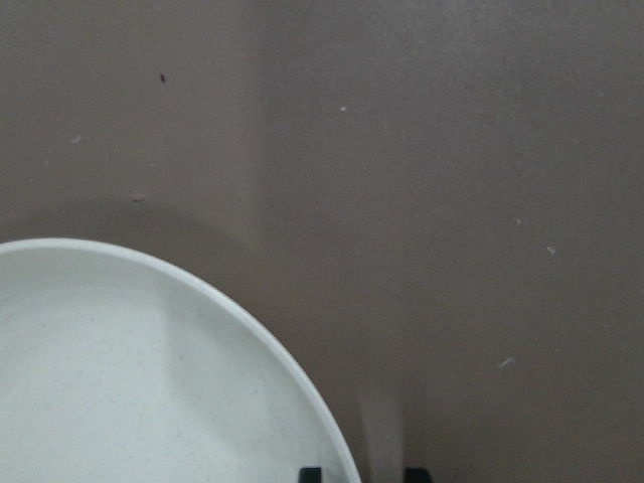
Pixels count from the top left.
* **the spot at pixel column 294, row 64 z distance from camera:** 0.159 metres
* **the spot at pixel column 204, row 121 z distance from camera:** 0.165 metres
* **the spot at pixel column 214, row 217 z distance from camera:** 0.166 metres
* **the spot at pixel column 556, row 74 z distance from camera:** 0.144 metres
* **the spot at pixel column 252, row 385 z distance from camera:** 0.162 metres
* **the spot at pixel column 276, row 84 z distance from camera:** 0.160 metres
